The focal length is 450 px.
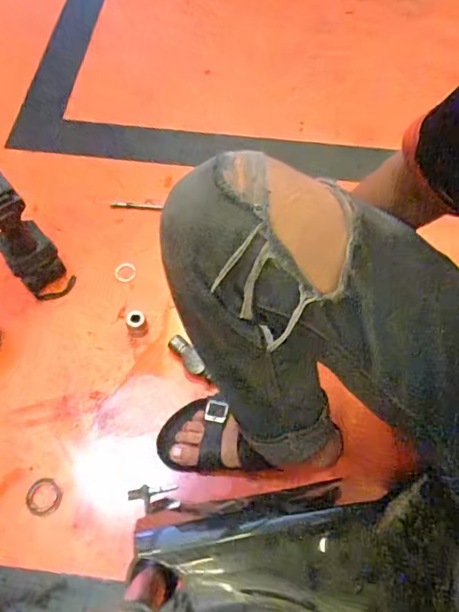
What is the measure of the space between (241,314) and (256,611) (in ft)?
0.643

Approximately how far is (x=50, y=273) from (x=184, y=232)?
54.4 centimetres

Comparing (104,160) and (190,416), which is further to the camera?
(104,160)

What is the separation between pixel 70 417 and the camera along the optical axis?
71.2 cm

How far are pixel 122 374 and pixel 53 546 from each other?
0.866 ft

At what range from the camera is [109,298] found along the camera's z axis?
2.680ft

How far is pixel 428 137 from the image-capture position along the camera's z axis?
34.3 centimetres

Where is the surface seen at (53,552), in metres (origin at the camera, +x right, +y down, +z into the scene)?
(-0.250, 0.348, 0.632)

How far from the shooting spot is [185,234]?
1.059 ft

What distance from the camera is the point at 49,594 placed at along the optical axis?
612 mm

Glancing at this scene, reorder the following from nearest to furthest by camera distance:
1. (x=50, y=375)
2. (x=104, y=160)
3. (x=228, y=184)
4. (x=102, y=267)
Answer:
(x=228, y=184) → (x=50, y=375) → (x=102, y=267) → (x=104, y=160)

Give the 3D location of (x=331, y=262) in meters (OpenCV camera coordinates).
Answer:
(0.188, -0.082, 0.844)

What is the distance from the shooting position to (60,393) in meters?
0.730

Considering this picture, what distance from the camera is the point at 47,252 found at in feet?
2.515

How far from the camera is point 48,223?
34.78 inches

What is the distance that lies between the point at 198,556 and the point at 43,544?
46.3cm

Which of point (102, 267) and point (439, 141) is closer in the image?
point (439, 141)

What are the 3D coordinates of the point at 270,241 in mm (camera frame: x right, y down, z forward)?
(28, -46, 321)

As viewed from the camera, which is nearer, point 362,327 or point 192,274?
point 192,274

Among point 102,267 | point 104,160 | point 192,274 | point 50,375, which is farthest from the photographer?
point 104,160

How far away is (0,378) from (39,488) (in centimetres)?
19.5

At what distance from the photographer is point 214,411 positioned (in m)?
0.681

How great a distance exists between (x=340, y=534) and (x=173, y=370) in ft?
1.550
